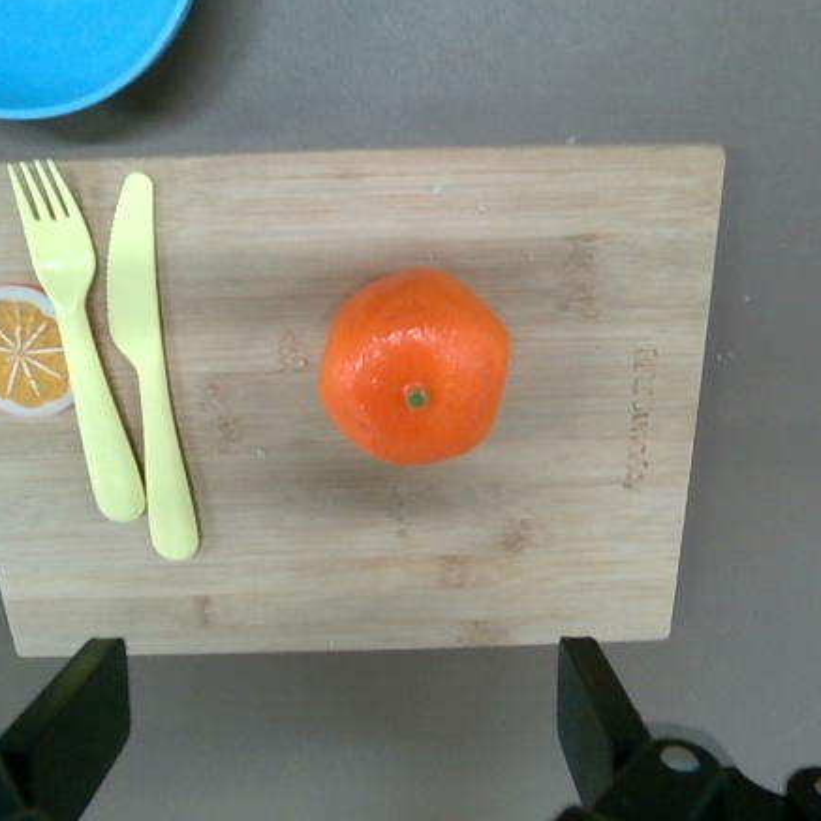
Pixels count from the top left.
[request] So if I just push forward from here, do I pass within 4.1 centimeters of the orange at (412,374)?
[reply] Nope
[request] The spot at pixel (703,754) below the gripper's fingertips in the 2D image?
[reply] Yep.
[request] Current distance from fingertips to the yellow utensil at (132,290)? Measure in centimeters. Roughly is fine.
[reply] Around 19 centimeters to the yellow utensil at (132,290).
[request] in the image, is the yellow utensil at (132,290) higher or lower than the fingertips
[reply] In the image, the yellow utensil at (132,290) appears higher than the fingertips.
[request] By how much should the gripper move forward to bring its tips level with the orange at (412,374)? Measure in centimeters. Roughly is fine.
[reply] About 10 centimeters along the axis.
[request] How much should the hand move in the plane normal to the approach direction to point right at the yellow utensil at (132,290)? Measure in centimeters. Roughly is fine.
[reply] The gripper should go 10 centimeters to the left and 9 centimeters up.
